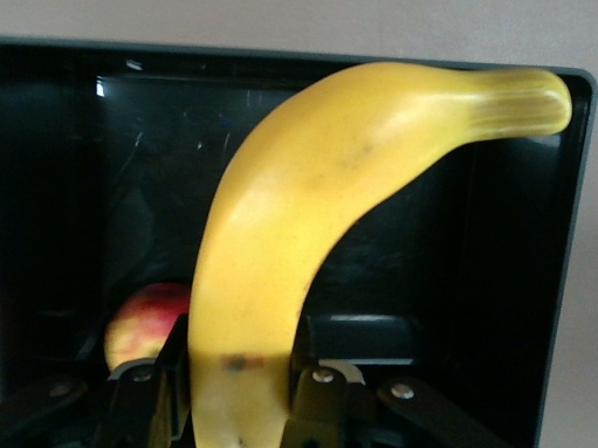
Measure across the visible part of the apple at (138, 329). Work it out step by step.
True span: about 6.9 cm
Edge pixels: (111, 369), (173, 281)
Span in pixels = sqrt((173 - 111)^2 + (369 - 281)^2) = 108 px
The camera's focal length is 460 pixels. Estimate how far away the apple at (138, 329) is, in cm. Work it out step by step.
Depth = focal length * true span / span in pixels = 460 * 6.9 / 108 = 29.4 cm
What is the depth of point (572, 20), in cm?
33.0
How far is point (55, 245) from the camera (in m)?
0.31
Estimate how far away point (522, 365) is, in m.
0.28
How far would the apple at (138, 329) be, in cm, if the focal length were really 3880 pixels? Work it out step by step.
Depth = focal length * true span / span in pixels = 3880 * 6.9 / 108 = 247.9 cm
